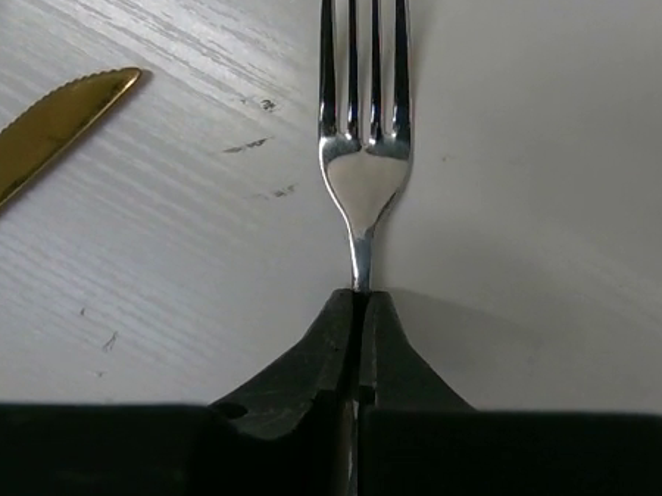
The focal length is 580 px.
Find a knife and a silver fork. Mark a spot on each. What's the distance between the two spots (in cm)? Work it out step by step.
Knife: pixel (5, 167), depth ≈ 14.7 cm
Silver fork: pixel (364, 171), depth ≈ 14.5 cm
Difference in the image plane ≈ 9.2 cm
Depth difference = 14.7 − 14.5 = 0.2 cm
Straight-line distance = √(difference in the image plane² + depth difference²) = √(9.2² + 0.2²) = 9.2 cm
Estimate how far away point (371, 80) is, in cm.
14.0
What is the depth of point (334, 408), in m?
0.08
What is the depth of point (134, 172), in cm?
14.7
